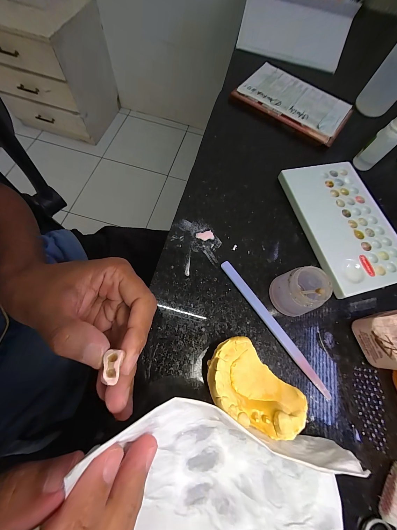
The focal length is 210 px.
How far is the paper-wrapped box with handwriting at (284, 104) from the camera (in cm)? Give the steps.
Endpoints: (247, 77), (342, 128)
Actual span ≈ 15.0 cm
Span in pixels = √((342 - 247)² + (128 - 77)²) = 108 px
Depth = focal length × actual span / span in pixels = 210 × 15.0 / 108 = 29.2 cm
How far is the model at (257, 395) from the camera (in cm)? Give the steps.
Endpoints: (214, 349), (299, 434)
Actual span ≈ 8.7 cm
Span in pixels = √((299 - 214)² + (434 - 349)²) = 120 px
Depth = focal length × actual span / span in pixels = 210 × 8.7 / 120 = 15.2 cm
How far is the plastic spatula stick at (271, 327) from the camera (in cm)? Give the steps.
Endpoints: (222, 263), (330, 399)
Actual span ≈ 15.4 cm
Span in pixels = √((330 - 222)² + (399 - 263)²) = 174 px
Depth = focal length × actual span / span in pixels = 210 × 15.4 / 174 = 18.6 cm
